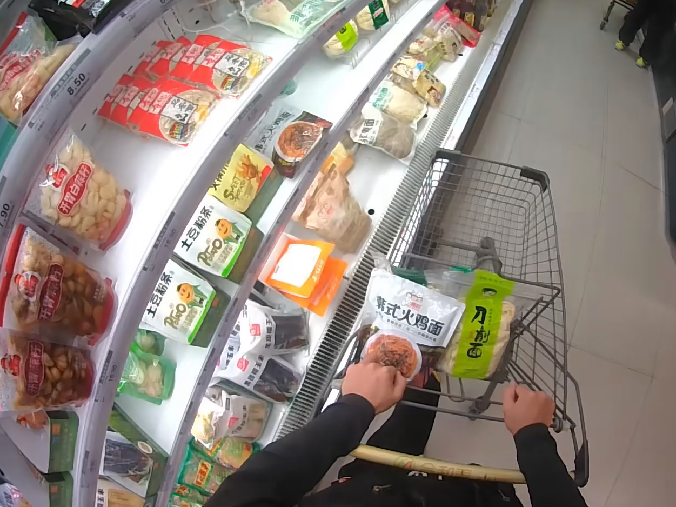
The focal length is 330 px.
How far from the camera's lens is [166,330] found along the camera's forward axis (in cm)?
64.8

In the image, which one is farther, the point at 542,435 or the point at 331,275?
the point at 331,275

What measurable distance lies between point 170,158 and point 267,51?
27.1 cm

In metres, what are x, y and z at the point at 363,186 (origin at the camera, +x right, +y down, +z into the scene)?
(0.090, -0.242, 1.190)

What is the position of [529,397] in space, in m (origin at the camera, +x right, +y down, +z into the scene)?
(0.319, 0.252, 0.464)

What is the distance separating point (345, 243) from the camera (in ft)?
3.444

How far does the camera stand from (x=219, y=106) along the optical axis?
0.517m

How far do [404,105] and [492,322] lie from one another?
893mm

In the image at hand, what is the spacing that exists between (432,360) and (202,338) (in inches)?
19.39

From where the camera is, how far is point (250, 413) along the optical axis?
89.2 centimetres

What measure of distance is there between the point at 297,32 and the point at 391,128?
2.079 feet

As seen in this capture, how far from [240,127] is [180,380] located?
1.854 feet

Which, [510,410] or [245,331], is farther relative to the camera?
[245,331]

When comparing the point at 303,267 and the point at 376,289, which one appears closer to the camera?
the point at 376,289

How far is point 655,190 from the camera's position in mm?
1334

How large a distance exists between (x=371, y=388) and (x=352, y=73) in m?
0.875

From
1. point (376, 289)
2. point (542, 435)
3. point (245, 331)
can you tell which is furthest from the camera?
point (245, 331)

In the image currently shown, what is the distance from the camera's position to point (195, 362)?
0.689m

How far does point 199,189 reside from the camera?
0.499 m

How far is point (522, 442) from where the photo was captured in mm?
449

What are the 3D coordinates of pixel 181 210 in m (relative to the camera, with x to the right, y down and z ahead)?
(-0.248, -0.066, 0.478)

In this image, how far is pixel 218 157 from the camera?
50.7 cm

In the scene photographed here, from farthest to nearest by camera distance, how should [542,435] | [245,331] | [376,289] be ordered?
[245,331], [376,289], [542,435]
